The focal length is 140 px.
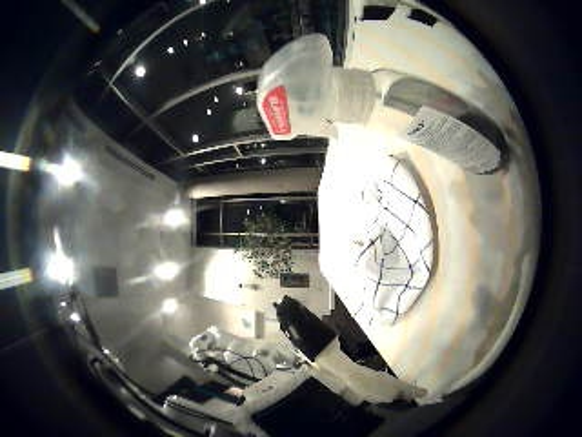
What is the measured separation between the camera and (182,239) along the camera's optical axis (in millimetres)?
3543

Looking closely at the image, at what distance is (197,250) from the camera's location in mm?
3863

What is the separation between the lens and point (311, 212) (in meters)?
4.24

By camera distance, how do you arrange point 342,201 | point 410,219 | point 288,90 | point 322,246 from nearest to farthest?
point 288,90
point 410,219
point 342,201
point 322,246

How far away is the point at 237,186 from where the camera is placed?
10.413 feet

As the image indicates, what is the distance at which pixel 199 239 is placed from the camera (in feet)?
13.56

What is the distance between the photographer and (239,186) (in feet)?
10.40

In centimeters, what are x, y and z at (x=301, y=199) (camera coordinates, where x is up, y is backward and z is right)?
(44.0, -392.7, 36.6)

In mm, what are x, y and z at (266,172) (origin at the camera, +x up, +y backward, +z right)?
(989, -3123, -499)

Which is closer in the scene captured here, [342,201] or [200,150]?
[342,201]

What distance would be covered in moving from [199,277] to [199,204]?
7.809 ft

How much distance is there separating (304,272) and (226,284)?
87.81 inches

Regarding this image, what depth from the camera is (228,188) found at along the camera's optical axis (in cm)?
320.5

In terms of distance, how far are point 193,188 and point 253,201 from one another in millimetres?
1785

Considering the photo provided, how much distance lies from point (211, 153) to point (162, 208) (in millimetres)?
1936

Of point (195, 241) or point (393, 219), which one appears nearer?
point (393, 219)

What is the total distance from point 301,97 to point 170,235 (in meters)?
4.47

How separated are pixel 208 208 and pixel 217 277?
2.25 meters

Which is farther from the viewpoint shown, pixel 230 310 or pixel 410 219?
pixel 230 310

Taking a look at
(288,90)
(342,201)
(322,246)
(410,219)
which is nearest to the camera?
(288,90)

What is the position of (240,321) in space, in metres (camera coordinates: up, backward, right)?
(-3.042, -3.242, -1.344)

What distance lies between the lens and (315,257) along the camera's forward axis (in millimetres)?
3535

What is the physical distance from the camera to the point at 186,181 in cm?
334.6
